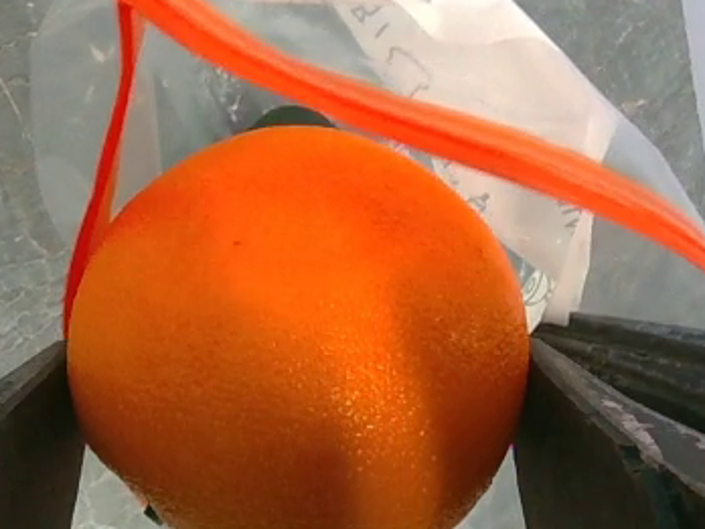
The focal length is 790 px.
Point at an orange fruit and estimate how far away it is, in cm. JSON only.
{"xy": [300, 327], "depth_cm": 10.7}
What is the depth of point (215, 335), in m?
0.108
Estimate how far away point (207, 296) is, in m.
0.109
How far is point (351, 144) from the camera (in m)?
0.119
